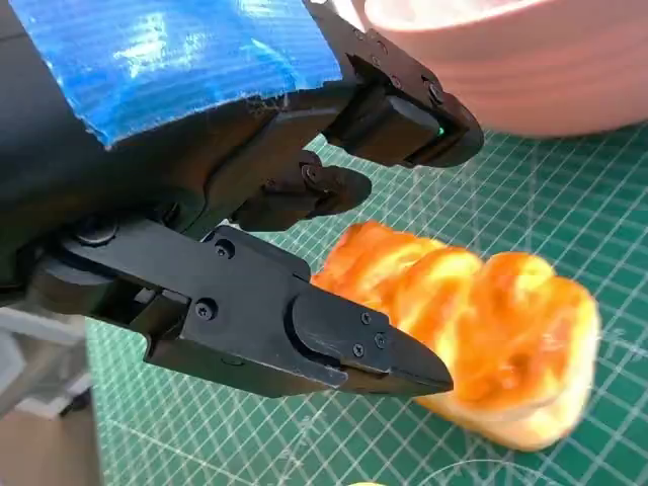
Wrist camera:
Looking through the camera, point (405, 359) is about 9.5 centimeters away.
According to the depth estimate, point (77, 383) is 148.9 centimeters from the camera.
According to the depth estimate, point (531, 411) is 11.1 centimeters from the camera.
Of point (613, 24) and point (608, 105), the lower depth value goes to point (613, 24).
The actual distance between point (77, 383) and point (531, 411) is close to 176.1 centimeters.
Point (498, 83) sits 15.6 centimeters from the camera.
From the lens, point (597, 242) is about 16.3 centimeters away.
